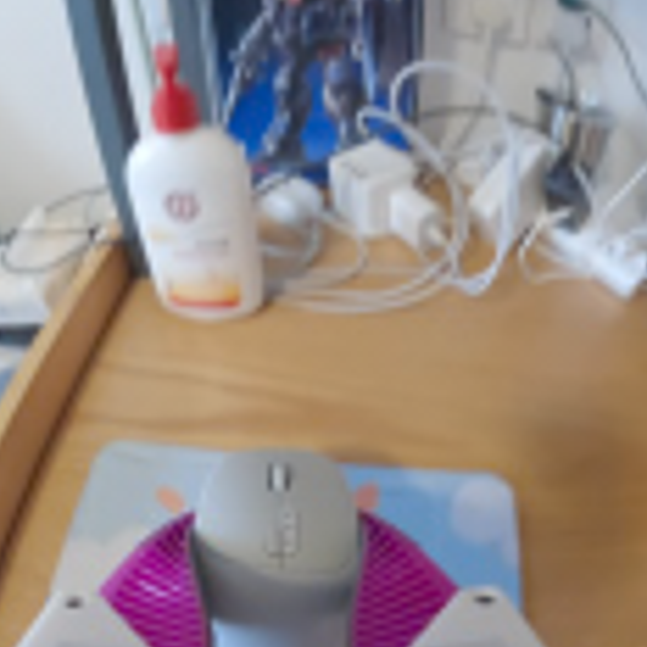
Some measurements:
Estimate the distance between the camera and the spot at pixel (387,465).
approximately 286 millimeters
If I'm looking through this camera, how far away is the spot at pixel (259,633)?
approximately 122 millimeters
Give me the depth of the spot at pixel (621,287).
approximately 375 millimeters
Tell me by how much the spot at pixel (19,47) is farther from the camera than the spot at pixel (8,515).
approximately 209 millimeters
whether the spot at pixel (437,594) is farther from the viewer than the spot at pixel (8,259)
no
